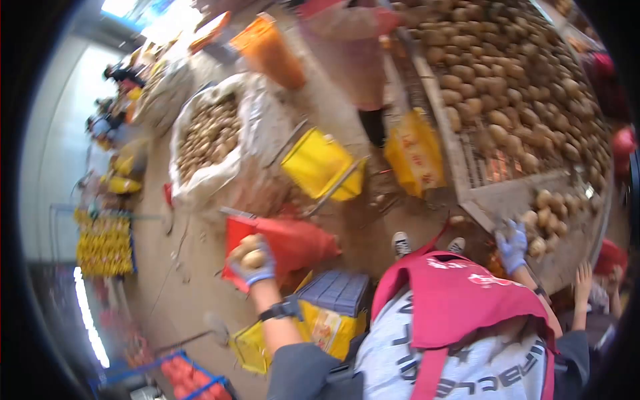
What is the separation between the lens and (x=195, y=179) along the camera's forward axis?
1.081 metres

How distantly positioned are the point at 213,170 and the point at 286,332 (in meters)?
0.972

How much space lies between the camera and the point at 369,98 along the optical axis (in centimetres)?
78.9

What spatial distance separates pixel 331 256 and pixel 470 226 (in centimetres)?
89.6

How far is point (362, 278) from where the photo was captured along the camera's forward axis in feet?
3.782

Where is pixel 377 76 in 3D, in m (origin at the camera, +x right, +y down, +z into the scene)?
(0.184, -0.498, 0.703)

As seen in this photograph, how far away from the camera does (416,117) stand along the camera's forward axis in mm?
828

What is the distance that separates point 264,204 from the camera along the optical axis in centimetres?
128.2

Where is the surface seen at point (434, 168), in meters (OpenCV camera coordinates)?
(0.474, -0.147, 0.859)

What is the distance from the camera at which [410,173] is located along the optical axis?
0.984m

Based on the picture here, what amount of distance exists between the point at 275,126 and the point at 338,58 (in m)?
0.774

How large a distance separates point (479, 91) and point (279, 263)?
1.072m

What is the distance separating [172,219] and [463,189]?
9.552 ft

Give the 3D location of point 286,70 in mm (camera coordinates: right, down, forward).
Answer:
(-380, -1086, 1449)

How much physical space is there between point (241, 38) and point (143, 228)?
271.9 cm

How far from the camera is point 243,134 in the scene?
0.998 meters

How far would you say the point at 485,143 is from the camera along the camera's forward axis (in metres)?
0.414

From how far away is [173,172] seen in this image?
56.18 inches
